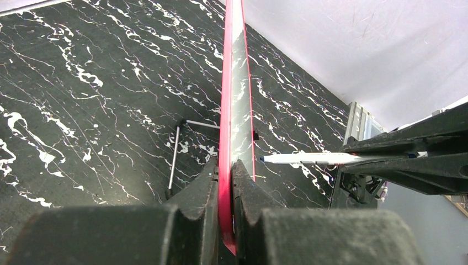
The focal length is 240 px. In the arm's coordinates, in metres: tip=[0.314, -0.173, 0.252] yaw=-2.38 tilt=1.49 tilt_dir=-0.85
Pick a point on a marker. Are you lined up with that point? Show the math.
Marker: pixel (319, 158)
Where the gripper would land, going straight down: (225, 163)
Error right in the picture ≈ 0.090 m
Error up in the picture ≈ 0.028 m
Picture right, in the arm's axes = (cos(yaw), sin(yaw)) = (cos(-2.38), sin(-2.38)) = (-0.724, -0.690)
Picture up, in the arm's axes = (-sin(yaw), cos(yaw)) = (0.690, -0.724)
Move = error right * picture right + error up * picture up = 0.090 * (-0.724, -0.690) + 0.028 * (0.690, -0.724) = (-0.046, -0.082) m
Goal = tip + move = (0.314, -0.173) + (-0.046, -0.082) = (0.268, -0.255) m
Length of the move = sqrt((-0.046)^2 + (-0.082)^2) = 0.094 m
Lined up (within 0.02 m)? 0.094 >= 0.02, so no
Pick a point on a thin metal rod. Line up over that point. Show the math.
Thin metal rod: pixel (177, 131)
Where the gripper would land, going straight down: (225, 163)
Error right in the picture ≈ 0.018 m (measured parallel to the ground, though from here the point appears left of the landing spot)
Error up in the picture ≈ 0.185 m
Picture right, in the arm's axes = (cos(yaw), sin(yaw)) = (cos(-2.38), sin(-2.38)) = (-0.724, -0.690)
Picture up, in the arm's axes = (-sin(yaw), cos(yaw)) = (0.690, -0.724)
Move = error right * picture right + error up * picture up = 0.018 * (-0.724, -0.690) + 0.185 * (0.690, -0.724) = (0.115, -0.146) m
Goal = tip + move = (0.314, -0.173) + (0.115, -0.146) = (0.429, -0.319) m
Length of the move = sqrt(0.115^2 + (-0.146)^2) = 0.186 m
Lined up already (within 0.02 m)? 0.186 >= 0.02, so no
